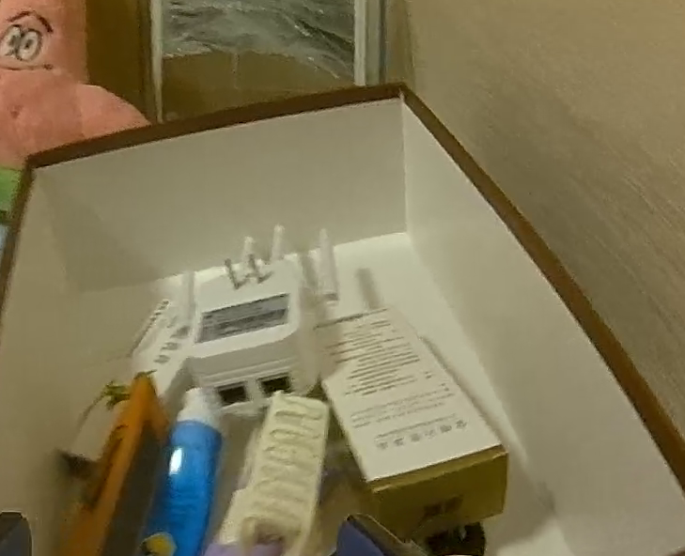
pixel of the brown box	(554, 279)
